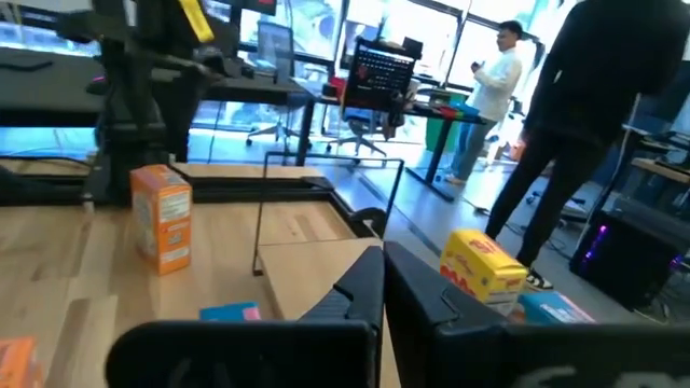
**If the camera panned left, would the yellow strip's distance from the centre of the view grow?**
no

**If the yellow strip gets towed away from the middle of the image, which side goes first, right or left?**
left

